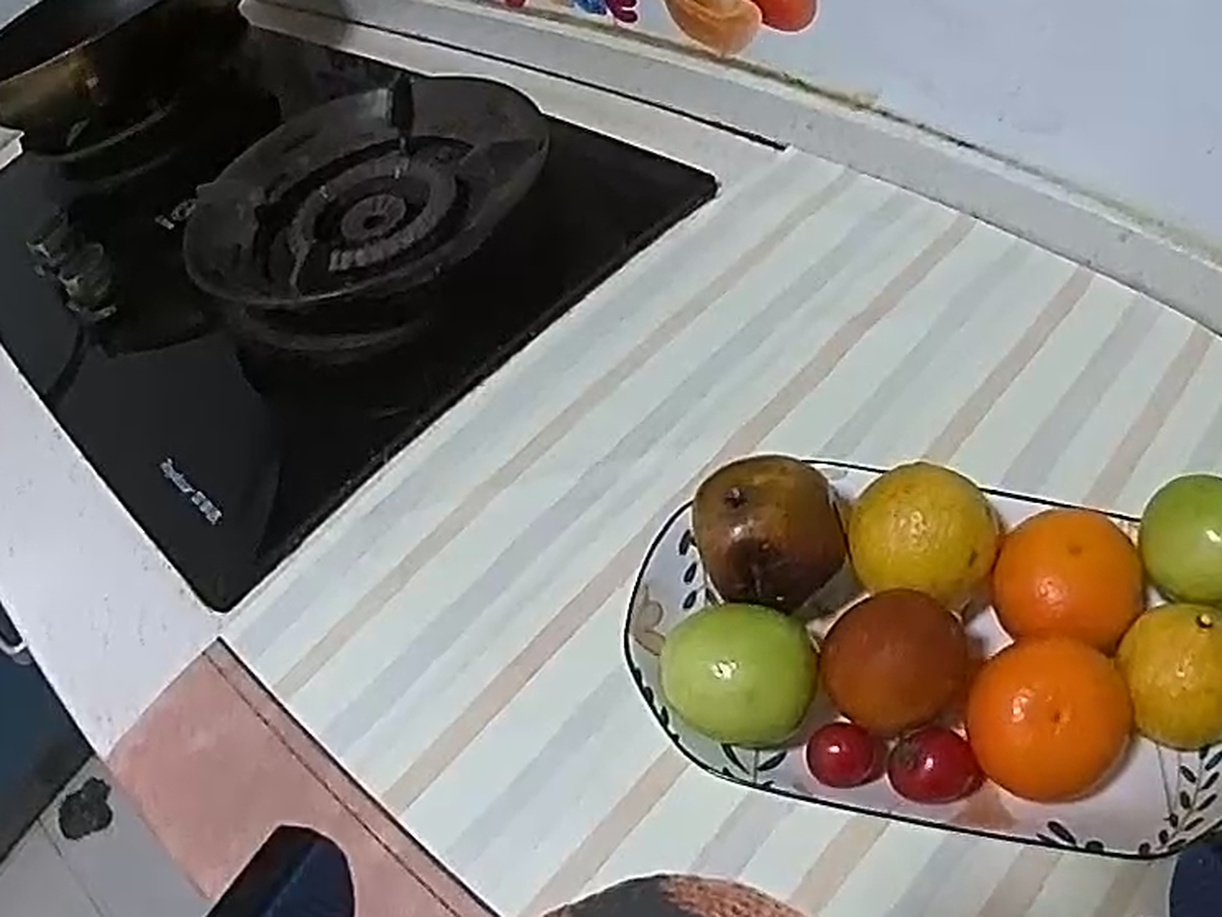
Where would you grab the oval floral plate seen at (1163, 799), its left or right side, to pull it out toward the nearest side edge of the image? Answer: right
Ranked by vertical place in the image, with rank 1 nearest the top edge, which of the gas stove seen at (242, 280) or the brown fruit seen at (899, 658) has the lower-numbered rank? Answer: the gas stove
